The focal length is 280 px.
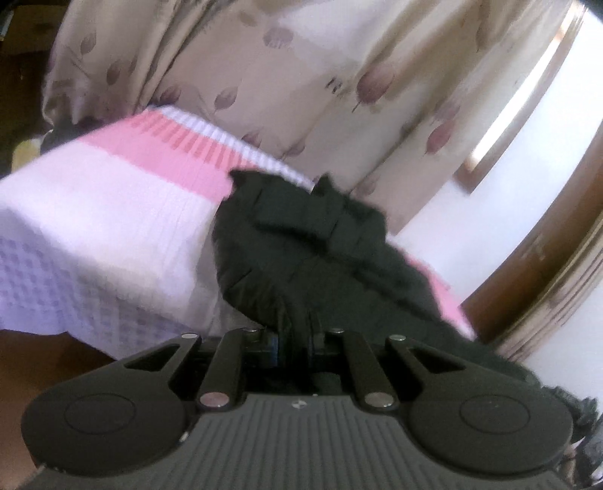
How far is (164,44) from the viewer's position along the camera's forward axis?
20.09 inches

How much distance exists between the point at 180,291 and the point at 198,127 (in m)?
0.538

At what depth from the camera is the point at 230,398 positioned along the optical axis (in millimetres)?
60

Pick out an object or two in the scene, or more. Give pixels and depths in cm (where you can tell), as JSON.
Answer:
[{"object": "bed", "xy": [94, 211], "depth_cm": 25.8}, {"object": "black garment", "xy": [320, 241]}]

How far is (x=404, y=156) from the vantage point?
0.786 meters

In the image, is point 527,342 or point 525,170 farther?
point 527,342

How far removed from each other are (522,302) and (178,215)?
1.798m

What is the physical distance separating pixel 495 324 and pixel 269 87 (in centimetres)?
166.9

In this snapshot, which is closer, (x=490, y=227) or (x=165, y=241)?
(x=165, y=241)

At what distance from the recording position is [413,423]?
5.0 cm

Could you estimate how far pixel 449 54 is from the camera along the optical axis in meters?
0.601

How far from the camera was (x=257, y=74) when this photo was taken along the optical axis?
0.664 metres

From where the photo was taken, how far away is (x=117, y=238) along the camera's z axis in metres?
0.261

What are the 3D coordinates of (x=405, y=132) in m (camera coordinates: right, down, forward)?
(0.323, -0.374, 0.767)

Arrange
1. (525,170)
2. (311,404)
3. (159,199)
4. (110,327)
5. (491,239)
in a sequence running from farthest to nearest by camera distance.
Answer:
1. (491,239)
2. (525,170)
3. (159,199)
4. (110,327)
5. (311,404)

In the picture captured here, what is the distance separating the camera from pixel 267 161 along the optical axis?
758mm

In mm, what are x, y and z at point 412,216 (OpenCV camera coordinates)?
(400, -137, 952)

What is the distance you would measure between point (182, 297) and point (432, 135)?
0.806 meters
